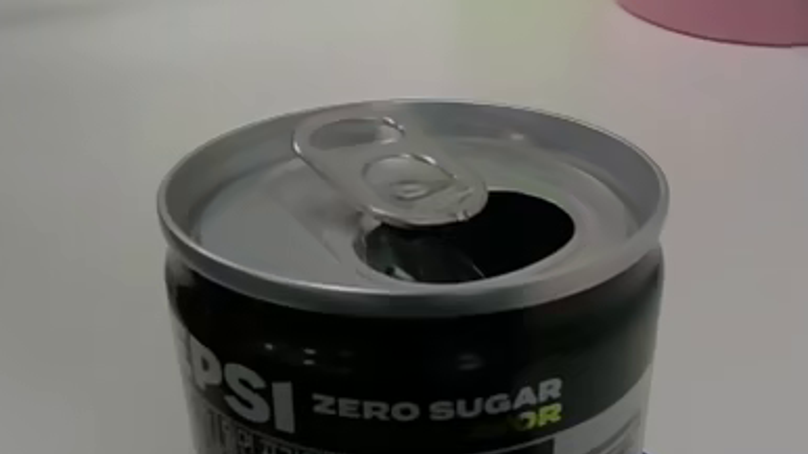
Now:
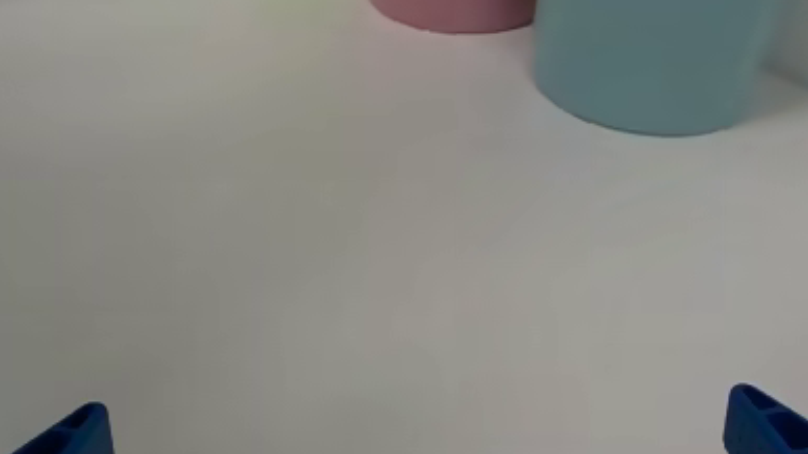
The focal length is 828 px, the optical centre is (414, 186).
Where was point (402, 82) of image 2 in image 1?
[709, 113]
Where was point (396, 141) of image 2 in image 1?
[730, 207]
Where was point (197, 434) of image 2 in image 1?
out of view
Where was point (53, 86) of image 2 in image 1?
[172, 119]
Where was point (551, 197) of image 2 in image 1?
out of view
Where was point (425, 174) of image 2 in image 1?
out of view
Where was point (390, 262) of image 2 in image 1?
out of view
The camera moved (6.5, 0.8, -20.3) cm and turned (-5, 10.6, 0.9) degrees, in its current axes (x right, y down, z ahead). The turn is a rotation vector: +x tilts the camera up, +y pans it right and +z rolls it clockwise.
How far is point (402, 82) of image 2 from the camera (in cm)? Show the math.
In image 1: (709, 113)
Lens distortion: small
With the camera's turn undone = (709, 113) rotated by (5, -10.6, -0.9) degrees = (546, 41)
Disparity in x = 546 - 402 = 144 px
Pixels from centre = 546 - 414 = 132 px
Depth = (focal length × move right - pixels from centre × move ahead) / disparity = (828 × 6.5 - 132 × (-20.3)) / 144 = (5382 - (-2679.6)) / 144 = 8061.6 / 144 = 56.0 cm
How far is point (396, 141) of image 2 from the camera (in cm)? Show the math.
In image 1: (730, 207)
Lens distortion: small
With the camera's turn undone = (730, 207) rotated by (5, -10.6, -0.9) degrees = (564, 132)
Disparity in x = 564 - 396 = 168 px
Pixels from centre = 564 - 414 = 150 px
Depth = (focal length × move right - pixels from centre × move ahead) / disparity = (828 × 6.5 - 150 × (-20.3)) / 168 = (5382 - (-3045)) / 168 = 8427 / 168 = 50.2 cm
